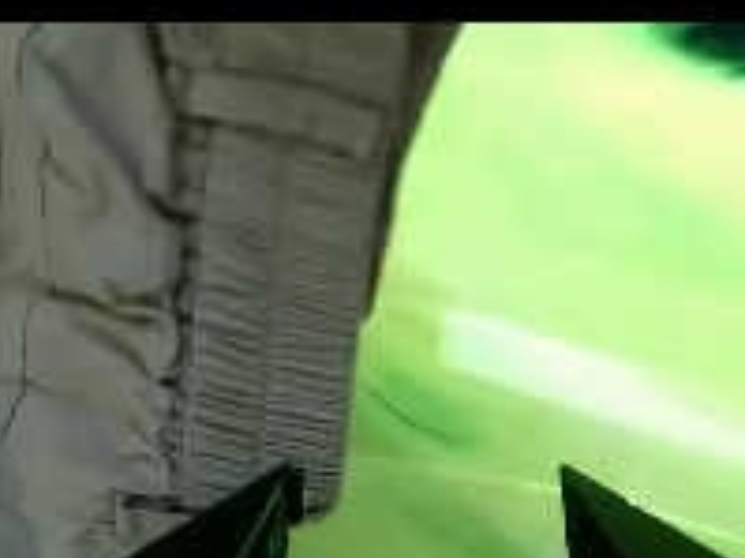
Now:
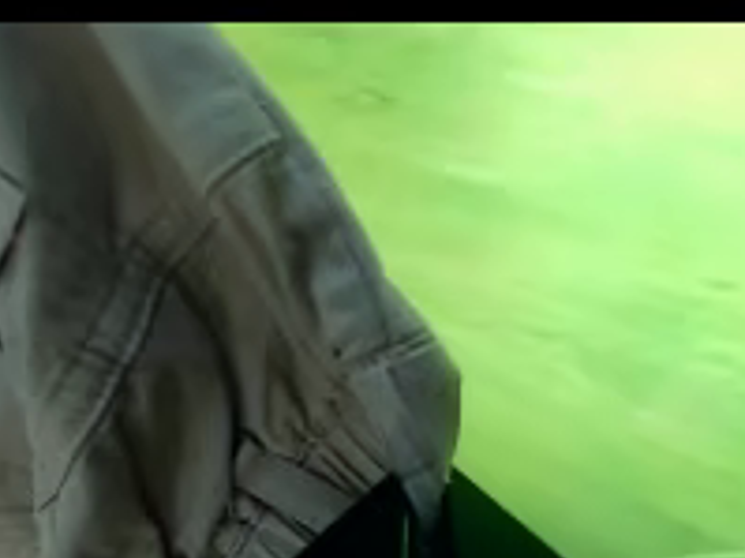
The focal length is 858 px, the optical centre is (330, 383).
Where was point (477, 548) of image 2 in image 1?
on the gripper
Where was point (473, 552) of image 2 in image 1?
on the gripper
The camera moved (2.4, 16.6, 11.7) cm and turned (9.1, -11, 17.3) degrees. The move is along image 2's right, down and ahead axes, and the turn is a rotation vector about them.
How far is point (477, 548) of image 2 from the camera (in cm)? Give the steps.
In image 1: it moves with the camera, so can't triangulate
Depth ~ 12.7 cm
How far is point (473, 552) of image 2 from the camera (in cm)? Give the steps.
In image 1: it moves with the camera, so can't triangulate
Depth ~ 12.6 cm
